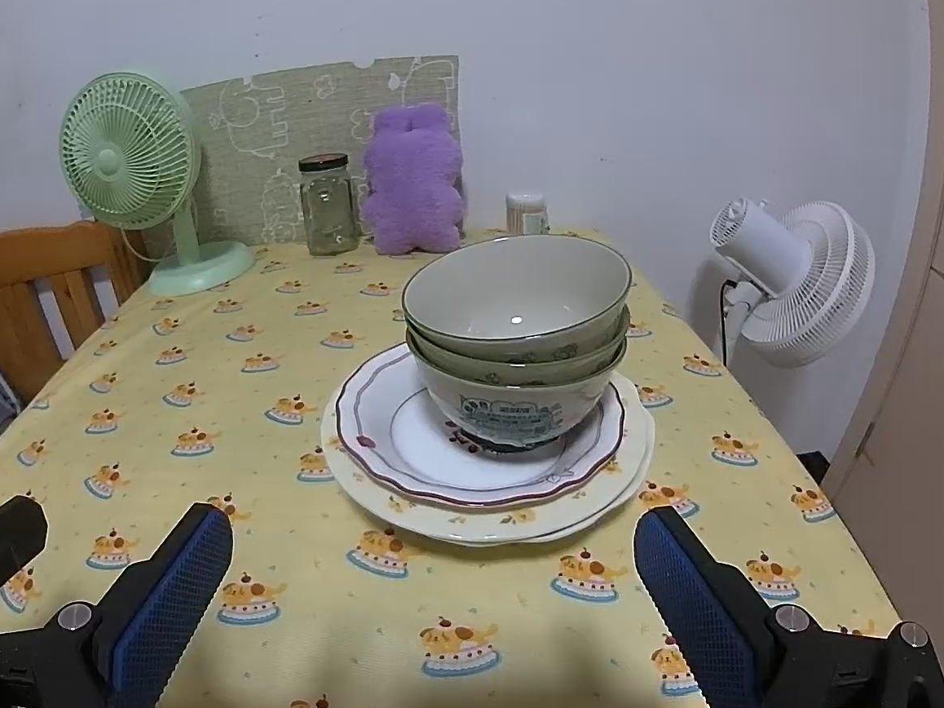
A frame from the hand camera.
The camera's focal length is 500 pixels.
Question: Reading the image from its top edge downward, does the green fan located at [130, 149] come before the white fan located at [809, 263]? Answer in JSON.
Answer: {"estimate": "yes"}

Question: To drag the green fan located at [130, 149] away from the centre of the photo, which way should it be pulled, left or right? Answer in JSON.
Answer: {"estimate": "left"}

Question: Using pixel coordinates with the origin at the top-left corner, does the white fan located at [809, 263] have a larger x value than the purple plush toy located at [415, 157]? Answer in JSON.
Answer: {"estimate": "yes"}

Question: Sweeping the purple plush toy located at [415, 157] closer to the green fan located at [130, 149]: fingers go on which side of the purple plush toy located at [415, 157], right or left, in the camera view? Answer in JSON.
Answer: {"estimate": "right"}

